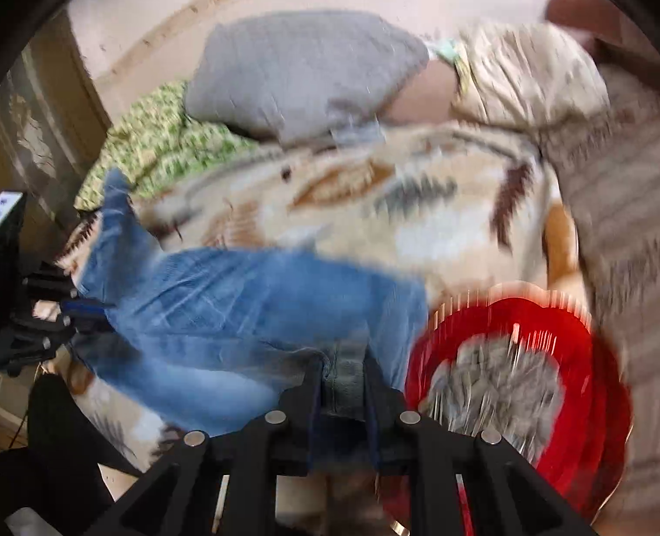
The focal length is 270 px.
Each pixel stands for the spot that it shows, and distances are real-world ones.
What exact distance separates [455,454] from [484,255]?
24.1 centimetres

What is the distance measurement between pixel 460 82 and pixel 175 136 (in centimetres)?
69.5

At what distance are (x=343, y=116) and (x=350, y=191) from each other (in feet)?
0.676

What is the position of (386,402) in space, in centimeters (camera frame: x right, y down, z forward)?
(1.9, 4.5, 8.0)

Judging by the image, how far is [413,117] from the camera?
1.686 ft

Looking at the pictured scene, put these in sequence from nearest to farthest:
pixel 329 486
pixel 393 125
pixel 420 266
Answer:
pixel 329 486 → pixel 420 266 → pixel 393 125

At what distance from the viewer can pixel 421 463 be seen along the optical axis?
0.168 ft

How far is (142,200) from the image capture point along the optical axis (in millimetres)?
550

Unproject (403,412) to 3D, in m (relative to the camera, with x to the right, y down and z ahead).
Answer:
(0.023, 0.045, 0.072)

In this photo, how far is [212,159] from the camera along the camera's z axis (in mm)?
566

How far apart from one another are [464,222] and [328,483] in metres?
0.300

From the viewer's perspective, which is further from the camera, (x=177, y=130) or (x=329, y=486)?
(x=177, y=130)

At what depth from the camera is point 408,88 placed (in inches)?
18.60

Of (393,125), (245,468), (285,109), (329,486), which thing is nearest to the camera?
(245,468)

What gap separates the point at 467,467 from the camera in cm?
5.3

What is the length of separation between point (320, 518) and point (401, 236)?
285 millimetres

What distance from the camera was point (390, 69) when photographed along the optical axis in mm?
432

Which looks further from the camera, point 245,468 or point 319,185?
point 319,185

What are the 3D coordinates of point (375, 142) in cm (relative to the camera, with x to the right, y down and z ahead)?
(8.2, -23.8, 45.7)

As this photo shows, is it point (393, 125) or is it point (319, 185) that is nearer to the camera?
point (319, 185)

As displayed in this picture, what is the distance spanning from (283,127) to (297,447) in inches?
20.84

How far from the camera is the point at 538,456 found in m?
0.113

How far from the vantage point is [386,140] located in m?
0.458
